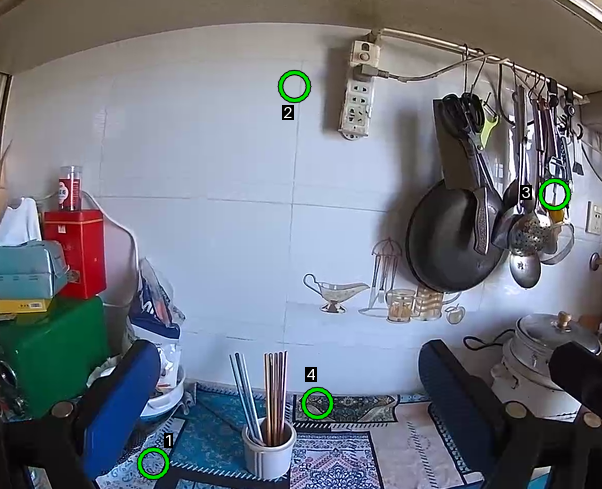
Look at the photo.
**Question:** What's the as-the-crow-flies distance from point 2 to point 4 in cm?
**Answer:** About 68.1 centimetres.

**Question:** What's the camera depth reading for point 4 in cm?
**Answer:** About 65.1 centimetres.

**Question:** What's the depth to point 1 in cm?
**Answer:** About 44.1 centimetres.

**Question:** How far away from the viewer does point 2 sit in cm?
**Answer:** About 57.5 centimetres.

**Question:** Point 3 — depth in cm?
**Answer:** About 53.7 centimetres.

